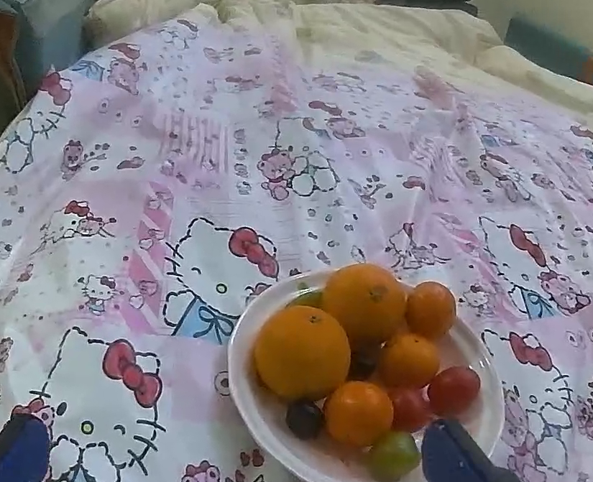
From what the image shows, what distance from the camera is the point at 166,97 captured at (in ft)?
1.729

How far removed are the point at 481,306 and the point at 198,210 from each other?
0.271 metres

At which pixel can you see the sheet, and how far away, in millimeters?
(160, 177), 408 millimeters

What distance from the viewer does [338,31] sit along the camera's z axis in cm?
99.0

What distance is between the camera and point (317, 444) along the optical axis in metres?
0.253

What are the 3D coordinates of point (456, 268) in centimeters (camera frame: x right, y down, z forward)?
(15.6, 2.3, 40.9)

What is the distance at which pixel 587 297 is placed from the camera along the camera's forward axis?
1.300ft

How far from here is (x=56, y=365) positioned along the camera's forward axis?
0.775ft

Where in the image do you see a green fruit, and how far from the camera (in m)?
(394, 457), 0.232 m

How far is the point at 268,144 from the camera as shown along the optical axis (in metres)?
0.507

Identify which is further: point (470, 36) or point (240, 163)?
point (470, 36)

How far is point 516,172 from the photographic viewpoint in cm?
58.5

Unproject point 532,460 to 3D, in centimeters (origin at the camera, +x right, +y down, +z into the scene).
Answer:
(17.8, 15.0, 25.9)

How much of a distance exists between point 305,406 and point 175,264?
0.153m

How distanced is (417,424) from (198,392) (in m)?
0.143

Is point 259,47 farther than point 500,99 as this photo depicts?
No

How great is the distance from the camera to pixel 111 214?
0.355 meters

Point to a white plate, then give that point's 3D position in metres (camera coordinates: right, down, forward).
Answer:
[484,368], at (0.145, 0.091, 0.305)

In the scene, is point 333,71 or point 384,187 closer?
point 384,187

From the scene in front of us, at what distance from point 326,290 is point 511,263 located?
0.236m
